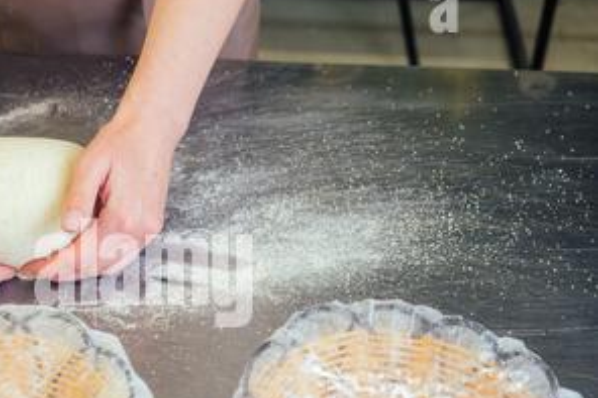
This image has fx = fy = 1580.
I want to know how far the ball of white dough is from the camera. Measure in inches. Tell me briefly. In camera coordinates, the ball of white dough has a depth of 45.8 inches.
